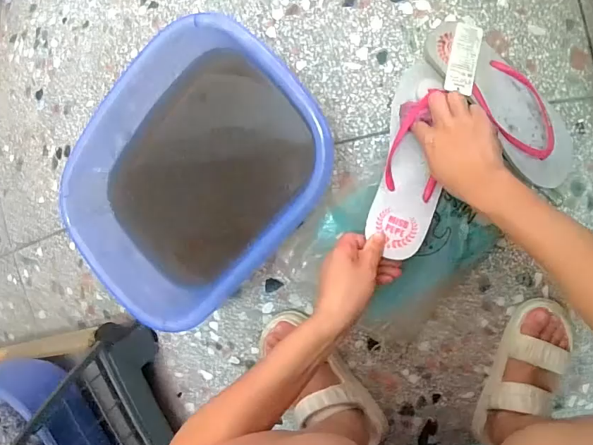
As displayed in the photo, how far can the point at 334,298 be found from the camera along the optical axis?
0.43 metres

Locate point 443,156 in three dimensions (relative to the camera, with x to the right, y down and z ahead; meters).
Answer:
(0.148, -0.069, 0.421)

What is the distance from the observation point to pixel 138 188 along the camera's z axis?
0.64 metres

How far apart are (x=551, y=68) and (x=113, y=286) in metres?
0.65

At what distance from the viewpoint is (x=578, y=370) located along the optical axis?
0.54m

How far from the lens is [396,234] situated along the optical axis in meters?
0.48

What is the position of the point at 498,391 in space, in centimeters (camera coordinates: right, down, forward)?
(26.5, 23.1, 50.7)

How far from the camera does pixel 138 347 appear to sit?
0.64 meters

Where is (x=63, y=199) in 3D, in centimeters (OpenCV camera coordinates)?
(-32.5, -3.5, 53.5)

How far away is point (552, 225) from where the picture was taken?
12.87 inches

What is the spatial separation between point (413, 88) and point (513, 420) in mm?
446

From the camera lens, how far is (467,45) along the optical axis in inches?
18.50

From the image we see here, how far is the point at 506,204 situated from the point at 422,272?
16.9 centimetres

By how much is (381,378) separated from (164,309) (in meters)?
0.33

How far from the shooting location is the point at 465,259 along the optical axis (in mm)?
504

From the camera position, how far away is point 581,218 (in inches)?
19.47

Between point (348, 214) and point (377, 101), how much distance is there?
0.15 metres
